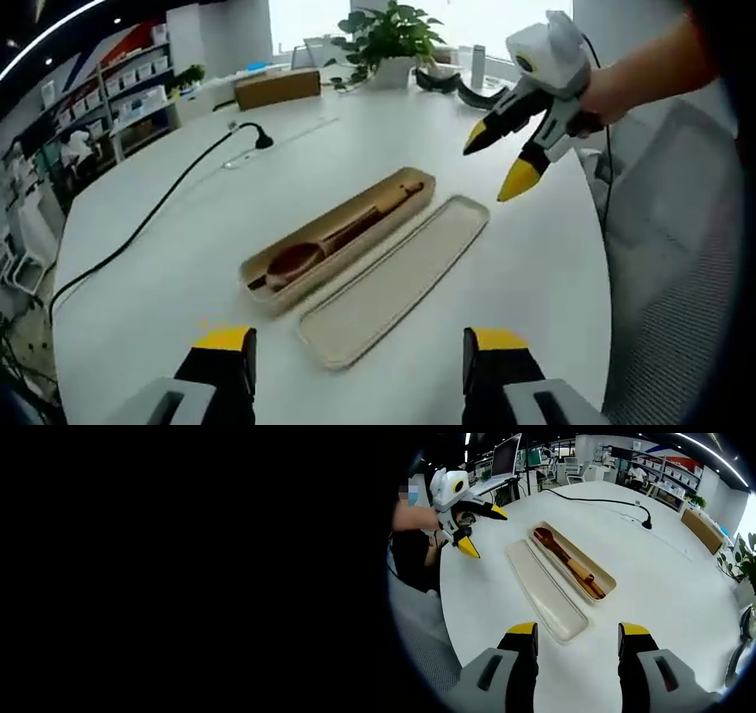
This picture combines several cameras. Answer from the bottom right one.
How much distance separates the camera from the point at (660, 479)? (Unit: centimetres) In camera coordinates, the point at (660, 479) has a depth of 301.1 centimetres.
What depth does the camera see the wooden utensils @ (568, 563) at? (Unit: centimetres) The camera is separated from the wooden utensils @ (568, 563) by 21.2 centimetres.
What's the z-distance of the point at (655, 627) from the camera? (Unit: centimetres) In camera coordinates, the point at (655, 627) has a depth of 15.6 centimetres.
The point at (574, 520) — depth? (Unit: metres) The point at (574, 520) is at a depth of 0.338 metres.
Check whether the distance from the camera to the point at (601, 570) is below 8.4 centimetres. nope
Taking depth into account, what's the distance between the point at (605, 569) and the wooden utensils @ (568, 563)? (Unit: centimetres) The real-world distance between the point at (605, 569) and the wooden utensils @ (568, 563) is approximately 7.2 centimetres.
